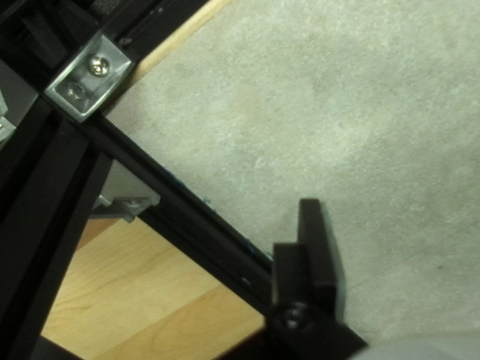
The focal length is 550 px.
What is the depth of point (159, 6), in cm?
22.3
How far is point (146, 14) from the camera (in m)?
0.225
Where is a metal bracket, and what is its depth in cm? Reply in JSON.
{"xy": [94, 74], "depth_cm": 23.1}
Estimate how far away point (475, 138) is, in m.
0.255
